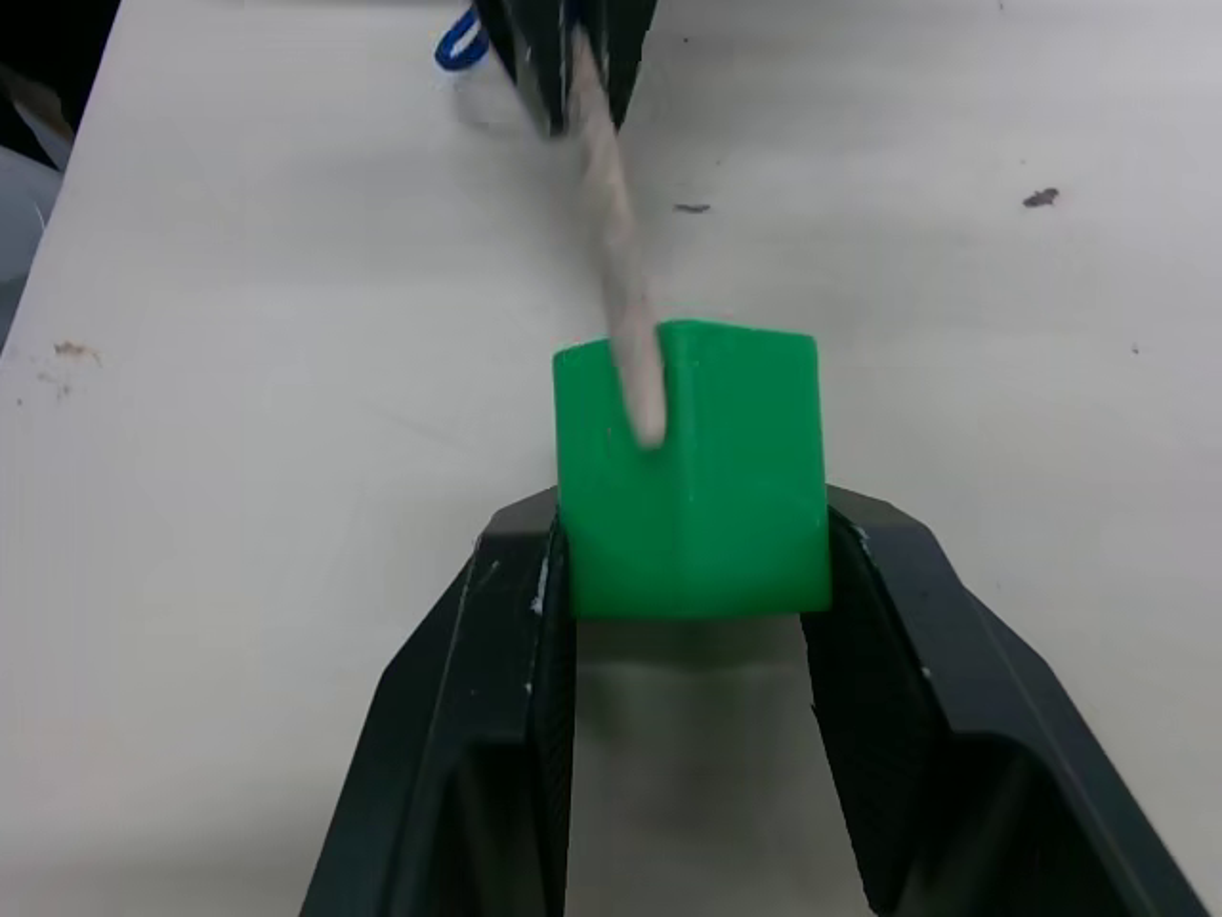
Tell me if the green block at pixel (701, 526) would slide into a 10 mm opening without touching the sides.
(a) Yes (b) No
b

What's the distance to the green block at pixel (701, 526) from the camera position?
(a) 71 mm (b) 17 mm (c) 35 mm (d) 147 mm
a

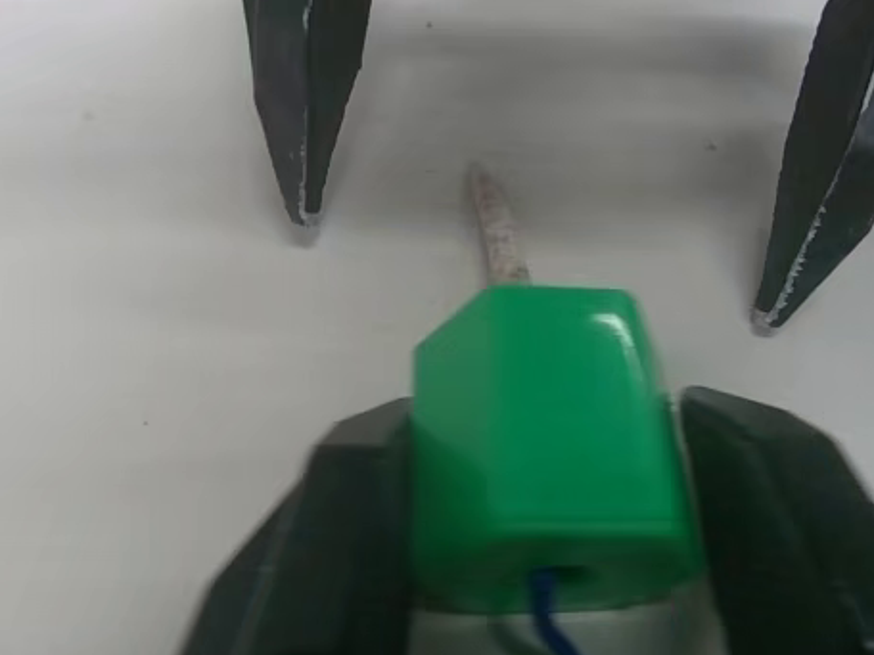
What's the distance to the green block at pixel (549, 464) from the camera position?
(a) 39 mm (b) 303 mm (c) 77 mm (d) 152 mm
c

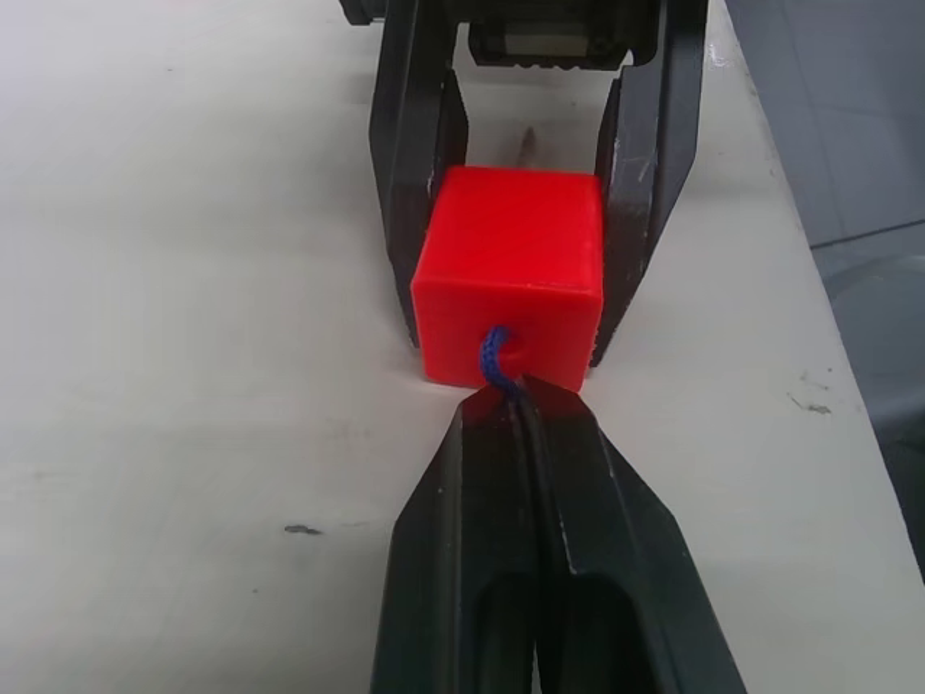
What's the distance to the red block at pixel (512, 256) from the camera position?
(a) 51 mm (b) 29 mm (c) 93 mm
c

